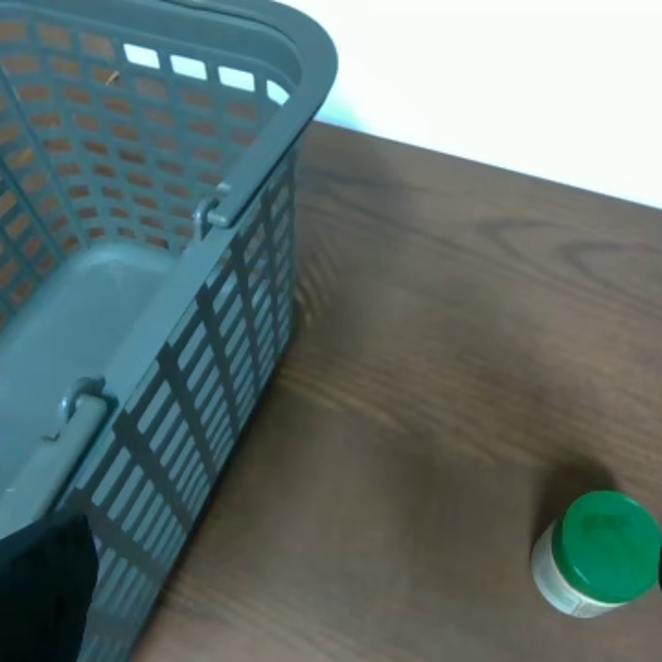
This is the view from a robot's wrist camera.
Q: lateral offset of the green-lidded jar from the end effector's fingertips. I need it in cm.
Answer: Right 13.9 cm.
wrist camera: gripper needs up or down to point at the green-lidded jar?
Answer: Down.
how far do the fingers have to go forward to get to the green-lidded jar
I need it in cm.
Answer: 20.4 cm.
